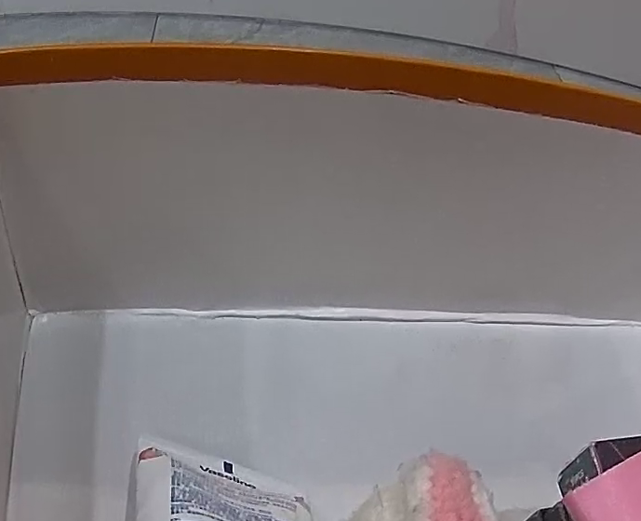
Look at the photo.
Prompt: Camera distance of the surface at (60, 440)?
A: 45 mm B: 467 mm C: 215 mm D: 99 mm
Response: C

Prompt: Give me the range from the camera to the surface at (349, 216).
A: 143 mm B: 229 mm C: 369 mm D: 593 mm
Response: B

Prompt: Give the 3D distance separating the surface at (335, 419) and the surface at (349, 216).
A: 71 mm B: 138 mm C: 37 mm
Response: A

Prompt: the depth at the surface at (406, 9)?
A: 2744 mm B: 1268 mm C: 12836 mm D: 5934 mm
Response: B

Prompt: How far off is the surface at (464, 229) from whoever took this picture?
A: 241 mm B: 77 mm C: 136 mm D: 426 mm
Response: A

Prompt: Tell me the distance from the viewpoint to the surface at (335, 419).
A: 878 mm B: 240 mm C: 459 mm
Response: B

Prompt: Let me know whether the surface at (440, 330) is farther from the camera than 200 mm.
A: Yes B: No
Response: A

